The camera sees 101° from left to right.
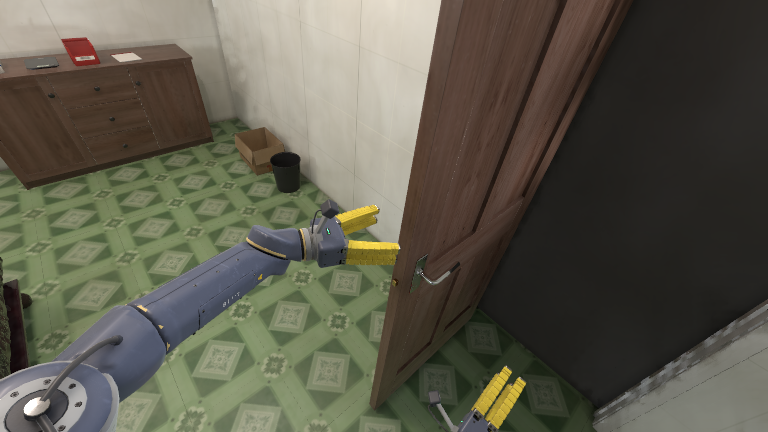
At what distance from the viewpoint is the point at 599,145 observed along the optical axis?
3.843ft

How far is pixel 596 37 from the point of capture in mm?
881

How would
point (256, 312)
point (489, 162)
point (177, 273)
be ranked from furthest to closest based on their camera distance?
point (177, 273)
point (256, 312)
point (489, 162)

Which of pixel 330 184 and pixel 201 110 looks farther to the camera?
pixel 201 110

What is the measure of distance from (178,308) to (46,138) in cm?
302.3

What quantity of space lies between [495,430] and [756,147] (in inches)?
41.84

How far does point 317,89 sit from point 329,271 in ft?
4.07

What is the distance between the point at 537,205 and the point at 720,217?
22.63 inches

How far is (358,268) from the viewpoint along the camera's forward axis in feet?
7.13

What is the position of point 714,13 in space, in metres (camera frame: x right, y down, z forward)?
(0.879, -0.539, 0.851)

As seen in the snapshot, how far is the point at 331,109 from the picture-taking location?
216.0 cm

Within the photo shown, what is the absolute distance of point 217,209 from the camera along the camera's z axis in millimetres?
2473

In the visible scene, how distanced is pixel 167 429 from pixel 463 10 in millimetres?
1882

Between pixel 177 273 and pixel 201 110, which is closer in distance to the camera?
pixel 177 273

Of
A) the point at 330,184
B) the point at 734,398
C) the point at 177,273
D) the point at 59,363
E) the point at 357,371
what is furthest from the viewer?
the point at 330,184

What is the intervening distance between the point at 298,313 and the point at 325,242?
1.45m

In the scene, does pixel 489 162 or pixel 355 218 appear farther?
pixel 489 162

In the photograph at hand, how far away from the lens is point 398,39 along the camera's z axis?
4.961ft

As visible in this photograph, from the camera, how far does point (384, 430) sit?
4.852 ft

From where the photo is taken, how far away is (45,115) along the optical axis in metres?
2.27

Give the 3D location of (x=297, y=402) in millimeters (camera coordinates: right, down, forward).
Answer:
(-414, 893, 1531)

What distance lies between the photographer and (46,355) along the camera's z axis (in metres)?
1.58

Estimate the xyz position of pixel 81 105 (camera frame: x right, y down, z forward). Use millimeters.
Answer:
(-2236, -817, 2365)
